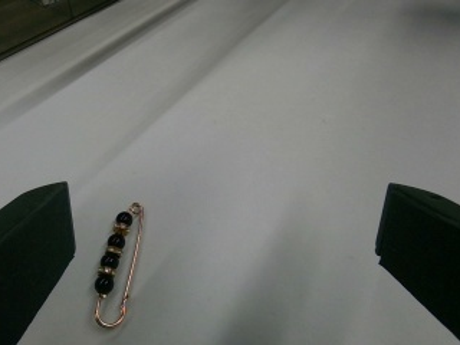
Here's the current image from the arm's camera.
- How long would the rose-gold safety-pin brooch seen at (108, 262) be if I held it up to a ruler, in centimetres?
- 5 centimeters
